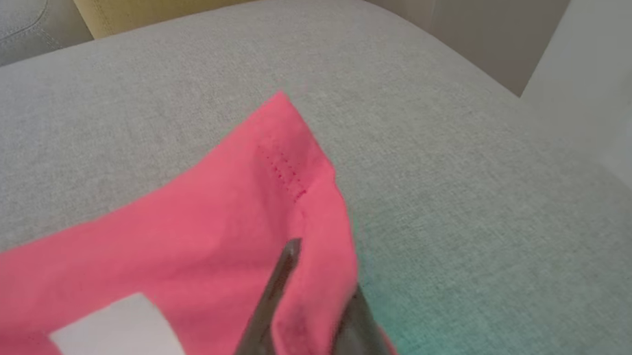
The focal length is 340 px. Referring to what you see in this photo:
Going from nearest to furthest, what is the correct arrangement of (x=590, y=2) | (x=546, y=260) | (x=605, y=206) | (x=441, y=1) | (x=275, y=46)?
(x=546, y=260)
(x=605, y=206)
(x=275, y=46)
(x=441, y=1)
(x=590, y=2)

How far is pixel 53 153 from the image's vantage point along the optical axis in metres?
0.180

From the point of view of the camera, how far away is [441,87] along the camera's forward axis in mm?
235

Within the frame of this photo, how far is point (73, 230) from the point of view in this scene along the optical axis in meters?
0.146

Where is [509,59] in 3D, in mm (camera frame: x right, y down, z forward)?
(254, -153, 466)

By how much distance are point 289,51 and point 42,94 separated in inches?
6.72

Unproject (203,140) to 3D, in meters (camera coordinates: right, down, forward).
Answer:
(-0.062, -0.020, 0.188)

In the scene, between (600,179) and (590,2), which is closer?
(600,179)

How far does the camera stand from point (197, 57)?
0.824 feet

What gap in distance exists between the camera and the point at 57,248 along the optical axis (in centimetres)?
13.9

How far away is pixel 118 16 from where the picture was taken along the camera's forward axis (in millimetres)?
389

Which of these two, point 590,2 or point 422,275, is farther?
point 590,2

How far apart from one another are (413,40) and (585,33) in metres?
0.308

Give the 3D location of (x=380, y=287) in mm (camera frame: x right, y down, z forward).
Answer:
(26, 44, 133)

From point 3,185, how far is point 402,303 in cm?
20.2

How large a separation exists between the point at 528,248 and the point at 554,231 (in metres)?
0.019

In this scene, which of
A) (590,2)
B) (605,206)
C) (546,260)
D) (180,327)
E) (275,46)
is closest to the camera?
(180,327)

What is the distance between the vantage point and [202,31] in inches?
11.22

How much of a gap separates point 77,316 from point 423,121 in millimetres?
198

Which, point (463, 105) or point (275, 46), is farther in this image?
point (275, 46)

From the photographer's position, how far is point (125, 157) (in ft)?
0.584

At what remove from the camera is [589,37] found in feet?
1.436

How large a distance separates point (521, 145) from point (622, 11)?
35.4 cm
